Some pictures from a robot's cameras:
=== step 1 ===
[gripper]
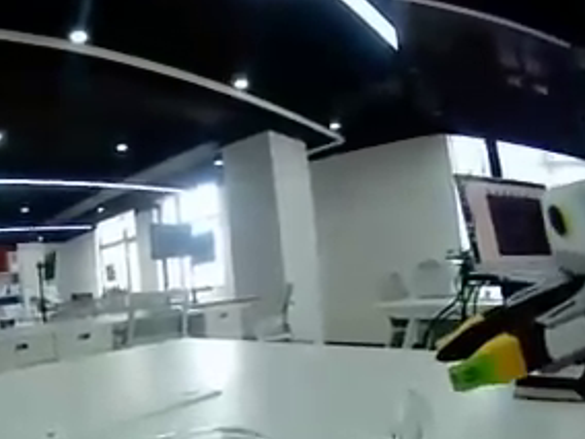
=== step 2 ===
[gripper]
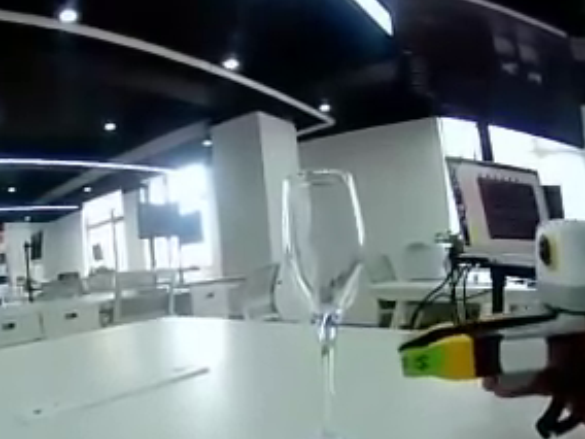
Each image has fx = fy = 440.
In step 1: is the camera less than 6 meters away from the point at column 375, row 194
Yes.
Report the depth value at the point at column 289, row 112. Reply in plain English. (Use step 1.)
I'd estimate 4.17 meters.
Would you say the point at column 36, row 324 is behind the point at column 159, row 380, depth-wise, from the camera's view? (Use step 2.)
Yes.
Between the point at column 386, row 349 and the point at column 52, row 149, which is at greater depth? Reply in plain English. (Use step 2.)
The point at column 52, row 149, by depth.
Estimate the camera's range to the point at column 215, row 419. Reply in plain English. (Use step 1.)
About 0.48 meters from the camera.
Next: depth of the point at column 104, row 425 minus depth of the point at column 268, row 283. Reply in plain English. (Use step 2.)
Something like -3.60 meters.
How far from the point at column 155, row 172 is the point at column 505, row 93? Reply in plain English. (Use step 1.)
It comes to 4.03 meters.
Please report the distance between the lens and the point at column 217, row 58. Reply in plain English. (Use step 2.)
The point at column 217, row 58 sits about 3.77 meters away.
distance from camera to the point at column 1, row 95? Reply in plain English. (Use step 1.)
2.98 meters from the camera.
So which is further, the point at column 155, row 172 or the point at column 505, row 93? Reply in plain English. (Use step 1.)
That's the point at column 155, row 172.
